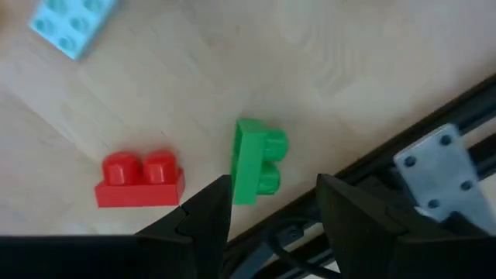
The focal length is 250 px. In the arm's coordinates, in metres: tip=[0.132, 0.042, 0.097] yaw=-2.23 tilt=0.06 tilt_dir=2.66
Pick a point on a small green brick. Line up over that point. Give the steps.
Small green brick: at (260, 144)
Spot straight below the gripper: (260, 112)
Gap right in the picture ≈ -0.001 m
Gap up in the picture ≈ -0.016 m
Picture right, in the arm's axes = (cos(yaw), sin(yaw)) = (cos(-2.23), sin(-2.23)) = (-0.612, -0.790)
Picture up, in the arm's axes = (-sin(yaw), cos(yaw)) = (0.790, -0.612)
Move = gap right · picture right + gap up · picture up = -0.001 · (-0.612, -0.790) + (-0.016) · (0.790, -0.612) = (-0.012, 0.011) m
Target = tip + move = (0.132, 0.042) + (-0.012, 0.011) = (0.120, 0.053) m
Length of the move = √((-0.012)² + 0.011²) = 0.016 m
Already lined up (within 0.02 m)? 0.016 < 0.02, so yes
